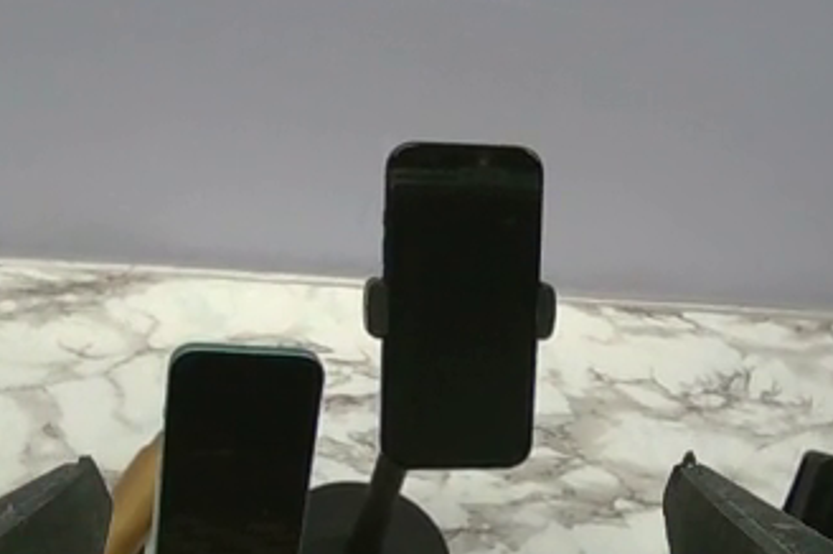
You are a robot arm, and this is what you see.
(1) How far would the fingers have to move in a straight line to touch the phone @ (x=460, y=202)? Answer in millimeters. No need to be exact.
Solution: 303 mm
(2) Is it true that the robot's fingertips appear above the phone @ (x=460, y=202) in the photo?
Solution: no
